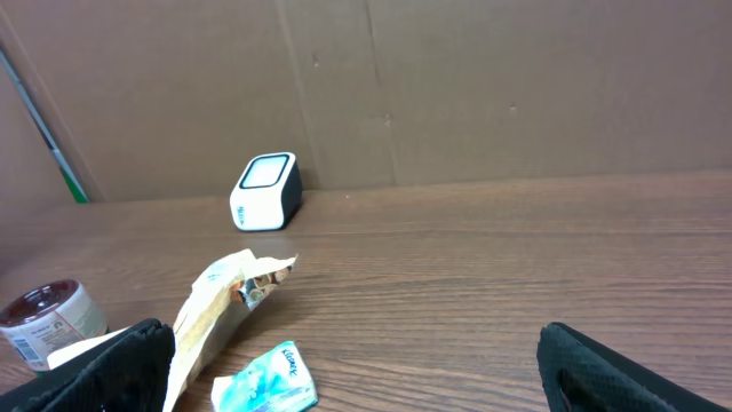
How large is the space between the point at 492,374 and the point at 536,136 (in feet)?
1.28

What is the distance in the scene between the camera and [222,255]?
0.54 metres

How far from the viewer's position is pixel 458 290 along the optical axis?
0.38 m

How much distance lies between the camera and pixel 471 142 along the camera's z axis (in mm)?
585

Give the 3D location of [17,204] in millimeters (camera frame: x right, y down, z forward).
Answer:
(-826, 0, 880)

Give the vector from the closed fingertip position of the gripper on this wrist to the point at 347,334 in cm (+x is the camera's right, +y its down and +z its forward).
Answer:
(-1.5, 8.9, 25.9)

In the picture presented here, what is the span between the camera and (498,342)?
1.028ft

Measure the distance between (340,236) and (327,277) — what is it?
95 millimetres

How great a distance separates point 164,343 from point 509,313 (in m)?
0.32

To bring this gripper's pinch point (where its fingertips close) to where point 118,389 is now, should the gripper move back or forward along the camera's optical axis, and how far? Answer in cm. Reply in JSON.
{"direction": "back", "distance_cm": 1.9}

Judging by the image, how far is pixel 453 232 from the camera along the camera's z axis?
18.94 inches

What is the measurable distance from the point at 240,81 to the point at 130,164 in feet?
1.26

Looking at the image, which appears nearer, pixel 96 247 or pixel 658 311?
pixel 658 311

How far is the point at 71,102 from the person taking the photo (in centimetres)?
81.4

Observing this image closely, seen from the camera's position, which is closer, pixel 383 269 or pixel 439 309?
pixel 439 309

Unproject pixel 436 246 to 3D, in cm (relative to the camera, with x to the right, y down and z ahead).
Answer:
(9.1, 5.2, 46.1)

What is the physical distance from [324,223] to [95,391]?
504mm

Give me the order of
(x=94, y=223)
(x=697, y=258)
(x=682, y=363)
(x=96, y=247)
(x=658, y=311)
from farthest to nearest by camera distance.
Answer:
(x=94, y=223), (x=96, y=247), (x=697, y=258), (x=658, y=311), (x=682, y=363)

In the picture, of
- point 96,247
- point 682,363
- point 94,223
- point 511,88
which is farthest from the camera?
point 94,223

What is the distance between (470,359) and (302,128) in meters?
0.49

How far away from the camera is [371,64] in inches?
22.62

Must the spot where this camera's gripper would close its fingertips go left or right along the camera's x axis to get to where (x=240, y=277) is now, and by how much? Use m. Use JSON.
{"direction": "left", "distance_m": 0.115}

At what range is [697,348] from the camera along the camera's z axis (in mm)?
275

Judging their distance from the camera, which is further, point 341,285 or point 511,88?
point 511,88

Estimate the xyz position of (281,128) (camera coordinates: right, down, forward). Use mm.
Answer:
(-147, -137, 675)

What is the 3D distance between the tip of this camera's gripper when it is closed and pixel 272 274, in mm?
275

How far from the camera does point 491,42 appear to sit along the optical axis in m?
0.52
